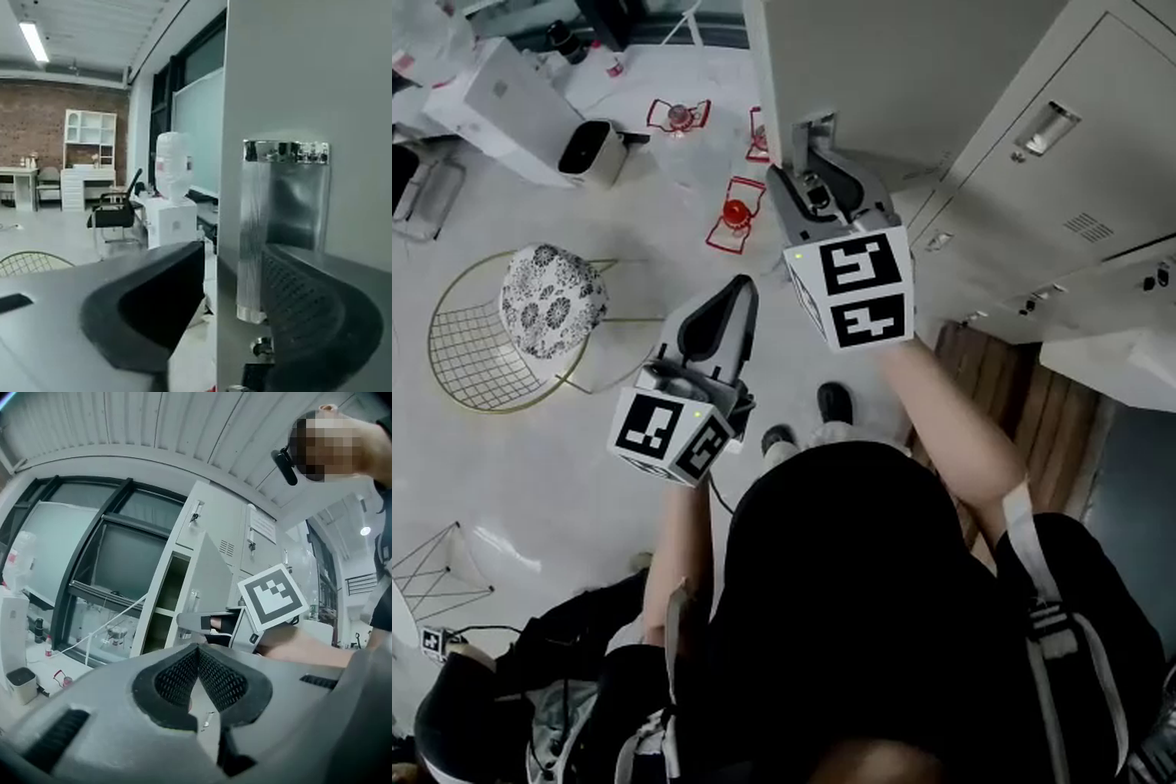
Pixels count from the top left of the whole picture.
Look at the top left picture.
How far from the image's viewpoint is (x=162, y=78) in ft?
10.51

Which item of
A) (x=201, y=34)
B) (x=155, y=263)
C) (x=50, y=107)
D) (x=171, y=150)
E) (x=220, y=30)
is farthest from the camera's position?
(x=50, y=107)

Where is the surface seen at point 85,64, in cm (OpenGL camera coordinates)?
(-232.3, 244.4, -334.8)

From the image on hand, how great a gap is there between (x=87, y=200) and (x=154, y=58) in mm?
3012

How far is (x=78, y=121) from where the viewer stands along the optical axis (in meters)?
3.77

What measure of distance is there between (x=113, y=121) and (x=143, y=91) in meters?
1.03

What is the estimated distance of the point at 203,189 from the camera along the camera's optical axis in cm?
216.9

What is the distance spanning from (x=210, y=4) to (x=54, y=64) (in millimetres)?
3642

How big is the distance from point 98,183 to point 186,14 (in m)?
3.51

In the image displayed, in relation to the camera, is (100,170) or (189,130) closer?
(189,130)

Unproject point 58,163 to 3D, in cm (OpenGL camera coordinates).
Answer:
(-282.5, 52.7, -389.2)

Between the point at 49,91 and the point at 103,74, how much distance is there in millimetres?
1178

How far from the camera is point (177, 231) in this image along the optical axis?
1.43 m

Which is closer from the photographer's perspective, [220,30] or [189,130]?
[220,30]

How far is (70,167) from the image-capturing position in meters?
3.99

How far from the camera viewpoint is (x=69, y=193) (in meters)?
3.70

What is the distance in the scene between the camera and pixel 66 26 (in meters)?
2.07

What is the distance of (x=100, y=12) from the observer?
1.85 metres

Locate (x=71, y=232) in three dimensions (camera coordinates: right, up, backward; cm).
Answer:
(-178.5, -57.8, -288.6)

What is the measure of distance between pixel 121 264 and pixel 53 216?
4128mm

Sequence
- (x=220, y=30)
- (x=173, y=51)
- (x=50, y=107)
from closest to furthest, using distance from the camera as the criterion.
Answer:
1. (x=220, y=30)
2. (x=173, y=51)
3. (x=50, y=107)

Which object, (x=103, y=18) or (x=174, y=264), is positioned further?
(x=103, y=18)

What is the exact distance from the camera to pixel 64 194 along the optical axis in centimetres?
366.2
